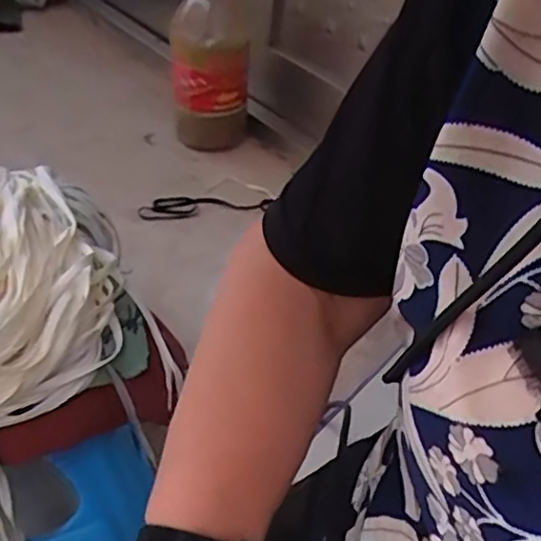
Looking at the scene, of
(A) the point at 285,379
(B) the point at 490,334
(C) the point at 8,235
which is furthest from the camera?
(C) the point at 8,235

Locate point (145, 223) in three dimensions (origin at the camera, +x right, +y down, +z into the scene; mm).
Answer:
(-233, -88, 1231)

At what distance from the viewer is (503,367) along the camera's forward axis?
234mm

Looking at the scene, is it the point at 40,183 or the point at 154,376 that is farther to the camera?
the point at 40,183

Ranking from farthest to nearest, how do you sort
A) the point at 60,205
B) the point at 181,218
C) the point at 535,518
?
the point at 181,218, the point at 60,205, the point at 535,518

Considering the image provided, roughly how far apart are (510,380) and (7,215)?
0.461 m

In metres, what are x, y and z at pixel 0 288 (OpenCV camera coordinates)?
(-0.203, 0.013, 0.497)

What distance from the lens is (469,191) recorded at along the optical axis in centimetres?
24.6

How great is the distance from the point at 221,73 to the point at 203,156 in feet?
0.574

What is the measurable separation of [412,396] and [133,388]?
1.152 feet

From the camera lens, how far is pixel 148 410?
59.3 centimetres

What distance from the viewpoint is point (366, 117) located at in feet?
0.941

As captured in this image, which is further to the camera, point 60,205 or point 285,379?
point 60,205

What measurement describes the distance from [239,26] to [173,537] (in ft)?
3.773

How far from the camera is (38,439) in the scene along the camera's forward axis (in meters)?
0.518

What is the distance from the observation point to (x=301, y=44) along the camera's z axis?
133.2 cm

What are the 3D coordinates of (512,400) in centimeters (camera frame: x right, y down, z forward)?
(8.6, 4.6, 22.9)

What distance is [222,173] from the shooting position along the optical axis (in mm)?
1320

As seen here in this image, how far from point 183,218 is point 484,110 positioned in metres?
1.057

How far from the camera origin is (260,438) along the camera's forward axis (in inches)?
12.14

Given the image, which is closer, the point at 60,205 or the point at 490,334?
the point at 490,334

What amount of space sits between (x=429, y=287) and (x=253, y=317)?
0.092m

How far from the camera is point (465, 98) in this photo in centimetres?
24.0
